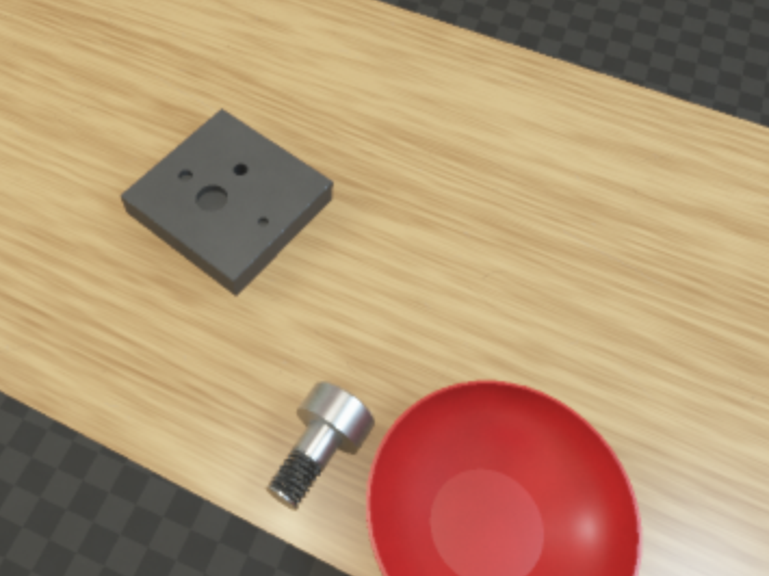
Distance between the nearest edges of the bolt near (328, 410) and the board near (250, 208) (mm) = 63
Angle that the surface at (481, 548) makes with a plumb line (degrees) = 90
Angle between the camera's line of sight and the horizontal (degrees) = 61
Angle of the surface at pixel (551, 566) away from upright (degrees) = 62
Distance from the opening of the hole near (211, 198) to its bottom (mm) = 5
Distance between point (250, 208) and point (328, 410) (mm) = 114
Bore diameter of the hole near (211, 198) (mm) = 16
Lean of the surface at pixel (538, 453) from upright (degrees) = 55
